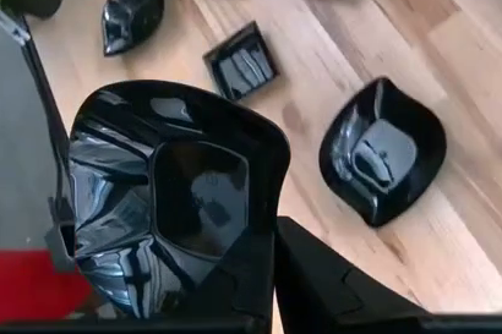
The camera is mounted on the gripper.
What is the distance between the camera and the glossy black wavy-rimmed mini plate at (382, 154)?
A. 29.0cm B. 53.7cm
A
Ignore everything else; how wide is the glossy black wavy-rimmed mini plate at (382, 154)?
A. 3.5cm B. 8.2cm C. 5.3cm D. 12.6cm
B
